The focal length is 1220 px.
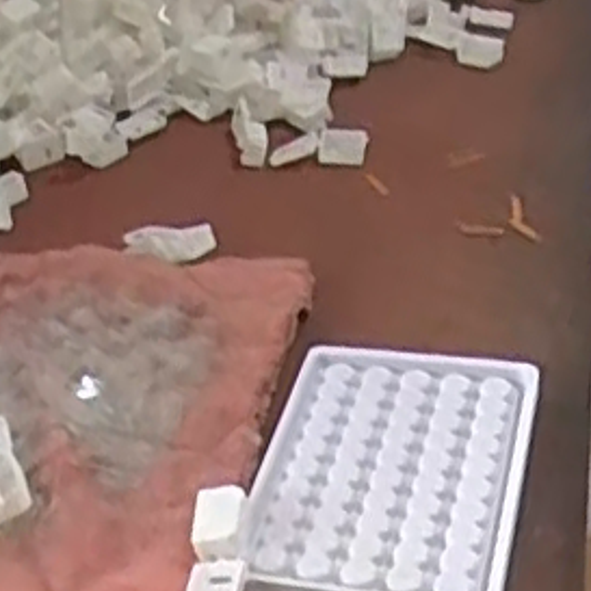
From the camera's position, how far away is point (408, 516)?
1.441 feet

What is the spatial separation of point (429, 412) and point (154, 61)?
37.5 cm

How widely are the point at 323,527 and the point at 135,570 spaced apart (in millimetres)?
69

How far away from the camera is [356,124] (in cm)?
70.5

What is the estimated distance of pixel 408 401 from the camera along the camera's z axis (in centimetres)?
48.9

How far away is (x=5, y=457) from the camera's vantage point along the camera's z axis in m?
0.477

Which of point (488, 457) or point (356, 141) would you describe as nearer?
point (488, 457)

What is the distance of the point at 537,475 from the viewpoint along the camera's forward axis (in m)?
0.466

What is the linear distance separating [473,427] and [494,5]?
432mm

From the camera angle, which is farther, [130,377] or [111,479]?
[130,377]

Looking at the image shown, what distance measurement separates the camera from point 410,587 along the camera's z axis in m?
0.411

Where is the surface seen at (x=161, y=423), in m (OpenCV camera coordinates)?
(-0.055, 0.052, 0.499)

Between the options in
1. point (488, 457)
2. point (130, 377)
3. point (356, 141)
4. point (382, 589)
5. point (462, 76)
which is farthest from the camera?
point (462, 76)

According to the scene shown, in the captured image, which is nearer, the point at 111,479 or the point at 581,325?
the point at 111,479

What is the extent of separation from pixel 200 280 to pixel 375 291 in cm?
8.3

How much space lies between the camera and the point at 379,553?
1.400ft

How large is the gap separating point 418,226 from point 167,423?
185mm

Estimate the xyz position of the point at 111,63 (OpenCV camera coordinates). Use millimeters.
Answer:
(-115, -145, 762)

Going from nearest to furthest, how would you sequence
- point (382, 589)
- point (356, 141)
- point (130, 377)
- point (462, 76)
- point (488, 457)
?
point (382, 589) < point (488, 457) < point (130, 377) < point (356, 141) < point (462, 76)

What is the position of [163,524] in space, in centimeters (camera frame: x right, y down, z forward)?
(-4.9, 8.5, 45.0)

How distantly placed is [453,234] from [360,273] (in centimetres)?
5.5

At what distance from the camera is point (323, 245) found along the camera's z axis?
0.602 meters

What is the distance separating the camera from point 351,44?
2.533ft
